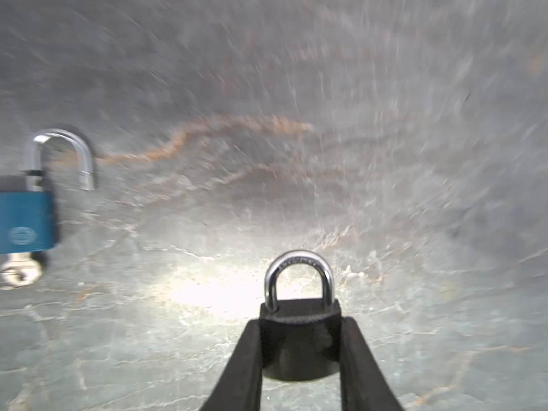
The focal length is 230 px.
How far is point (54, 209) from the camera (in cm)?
15.2
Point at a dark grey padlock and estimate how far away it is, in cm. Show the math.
Location: (299, 324)
Opposite edges: (259, 318), (340, 312)
Span in pixels = sqrt((340 - 259)**2 + (318 - 312)**2) = 81 px
True span ~ 3.1 cm
Depth = focal length * true span / span in pixels = 230 * 3.1 / 81 = 8.8 cm
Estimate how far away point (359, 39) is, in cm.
18.0
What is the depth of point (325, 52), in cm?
17.6
